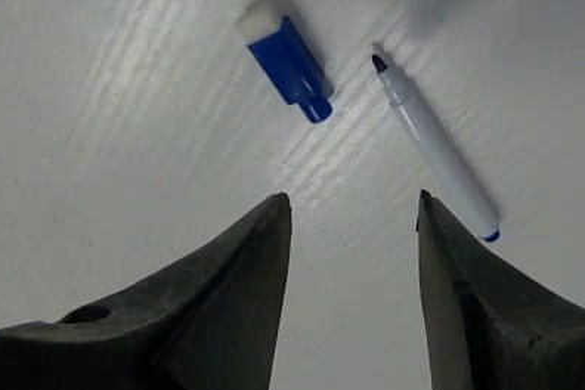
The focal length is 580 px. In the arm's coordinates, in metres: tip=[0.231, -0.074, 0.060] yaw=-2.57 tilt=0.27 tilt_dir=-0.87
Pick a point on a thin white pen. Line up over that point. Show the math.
Thin white pen: pixel (417, 118)
Where the gripper would land: (364, 95)
Gap right in the picture ≈ 0.019 m
Gap up in the picture ≈ -0.010 m
Picture right, in the arm's axes = (cos(yaw), sin(yaw)) = (cos(-2.57), sin(-2.57)) = (-0.841, -0.541)
Picture up, in the arm's axes = (-sin(yaw), cos(yaw)) = (0.541, -0.841)
Move = gap right × picture right + gap up × picture up = 0.019 × (-0.841, -0.541) + (-0.010) × (0.541, -0.841) = (-0.021, -0.002) m
Target = tip + move = (0.231, -0.074) + (-0.021, -0.002) = (0.210, -0.076) m
Length of the move = √((-0.021)² + (-0.002)²) = 0.021 m
Lined up before the move (within 0.02 m)? 0.021 ≥ 0.02, so no
